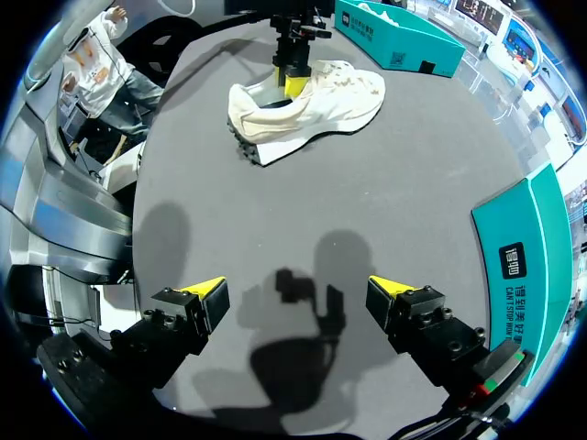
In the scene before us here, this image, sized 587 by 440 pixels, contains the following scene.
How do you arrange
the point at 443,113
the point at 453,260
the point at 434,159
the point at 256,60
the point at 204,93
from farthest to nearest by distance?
1. the point at 256,60
2. the point at 204,93
3. the point at 443,113
4. the point at 434,159
5. the point at 453,260

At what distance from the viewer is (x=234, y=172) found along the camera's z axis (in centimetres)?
29.3

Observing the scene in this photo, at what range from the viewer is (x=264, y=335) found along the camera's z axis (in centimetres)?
21.5

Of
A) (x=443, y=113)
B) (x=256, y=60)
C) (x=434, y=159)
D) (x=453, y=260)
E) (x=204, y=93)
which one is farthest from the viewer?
(x=256, y=60)

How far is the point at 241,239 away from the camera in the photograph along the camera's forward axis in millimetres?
259

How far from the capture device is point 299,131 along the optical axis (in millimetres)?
274

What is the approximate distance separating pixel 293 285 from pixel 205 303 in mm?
170

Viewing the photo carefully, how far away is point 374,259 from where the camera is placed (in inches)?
9.39

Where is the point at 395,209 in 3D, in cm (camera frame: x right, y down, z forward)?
(14.2, -0.2, 25.8)

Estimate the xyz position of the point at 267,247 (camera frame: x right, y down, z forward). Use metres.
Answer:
(-0.040, 0.049, 0.253)

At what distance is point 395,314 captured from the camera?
0.227 ft

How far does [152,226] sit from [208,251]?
0.13 metres

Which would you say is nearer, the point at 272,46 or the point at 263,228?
the point at 263,228

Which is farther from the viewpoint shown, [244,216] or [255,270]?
[244,216]

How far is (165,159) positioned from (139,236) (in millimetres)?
158

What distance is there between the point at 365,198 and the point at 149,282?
0.37m

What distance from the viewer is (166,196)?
290 mm

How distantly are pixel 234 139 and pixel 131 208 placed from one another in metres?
0.60

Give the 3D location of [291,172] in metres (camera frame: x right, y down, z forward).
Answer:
(-0.010, -0.057, 0.285)

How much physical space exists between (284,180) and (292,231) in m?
0.08

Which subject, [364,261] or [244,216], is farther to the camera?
[244,216]

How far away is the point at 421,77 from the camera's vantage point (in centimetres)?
36.1

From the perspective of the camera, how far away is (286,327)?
21.8cm
